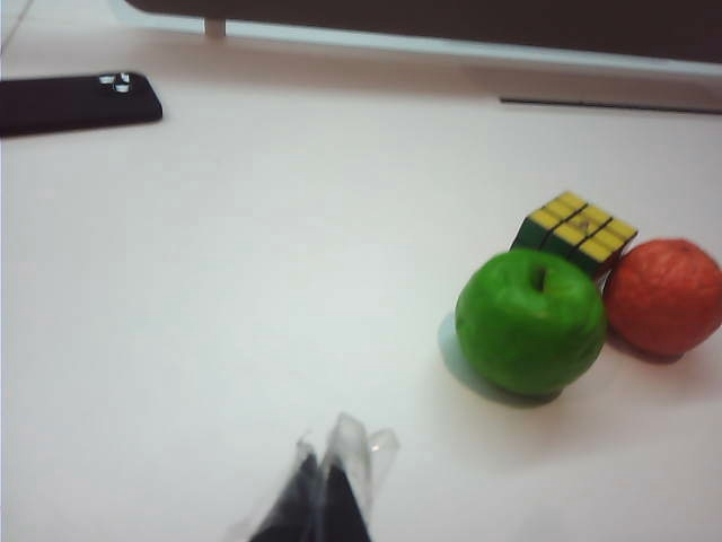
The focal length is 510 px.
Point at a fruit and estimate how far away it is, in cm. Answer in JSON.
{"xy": [530, 309], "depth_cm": 25.7}
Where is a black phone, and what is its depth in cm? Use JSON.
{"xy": [51, 104], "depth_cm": 42.3}
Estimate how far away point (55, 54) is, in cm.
50.7
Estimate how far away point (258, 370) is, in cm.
28.5
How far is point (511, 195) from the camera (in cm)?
46.1
